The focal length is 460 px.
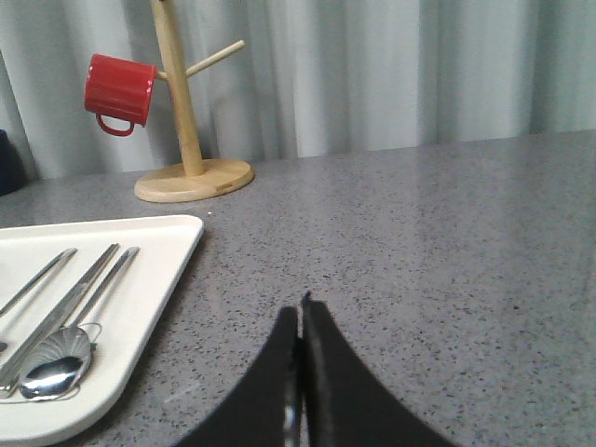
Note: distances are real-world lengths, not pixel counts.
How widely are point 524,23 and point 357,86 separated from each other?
22.4cm

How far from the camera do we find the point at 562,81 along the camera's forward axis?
0.631 metres

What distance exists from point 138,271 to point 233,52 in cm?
31.0

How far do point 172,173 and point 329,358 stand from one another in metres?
0.543

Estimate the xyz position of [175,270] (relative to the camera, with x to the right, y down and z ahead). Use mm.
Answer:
(-88, 43, 339)

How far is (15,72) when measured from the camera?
0.633m

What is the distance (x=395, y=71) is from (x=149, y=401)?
52.6 centimetres

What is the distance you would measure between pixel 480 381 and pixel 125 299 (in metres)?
0.242

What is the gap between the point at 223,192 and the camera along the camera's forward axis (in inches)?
21.20

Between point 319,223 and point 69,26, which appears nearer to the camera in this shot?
point 319,223

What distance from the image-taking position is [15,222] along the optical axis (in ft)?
1.679

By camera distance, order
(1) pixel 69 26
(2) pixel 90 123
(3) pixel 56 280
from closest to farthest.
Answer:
1. (3) pixel 56 280
2. (1) pixel 69 26
3. (2) pixel 90 123

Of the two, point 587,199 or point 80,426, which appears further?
point 587,199

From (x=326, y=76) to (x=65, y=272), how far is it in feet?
1.339

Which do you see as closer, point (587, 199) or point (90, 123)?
point (587, 199)

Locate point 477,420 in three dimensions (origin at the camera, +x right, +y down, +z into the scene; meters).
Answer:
(0.082, 0.094, 0.209)

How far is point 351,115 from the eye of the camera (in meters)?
0.656

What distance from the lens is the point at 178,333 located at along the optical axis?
0.292 m

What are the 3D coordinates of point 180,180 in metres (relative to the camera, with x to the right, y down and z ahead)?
(-0.142, -0.040, 0.567)

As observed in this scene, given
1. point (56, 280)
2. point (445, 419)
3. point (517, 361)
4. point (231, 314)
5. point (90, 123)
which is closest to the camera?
point (445, 419)

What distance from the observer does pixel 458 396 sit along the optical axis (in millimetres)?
223

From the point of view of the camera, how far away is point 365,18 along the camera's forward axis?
0.600 metres

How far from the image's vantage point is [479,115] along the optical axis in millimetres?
652
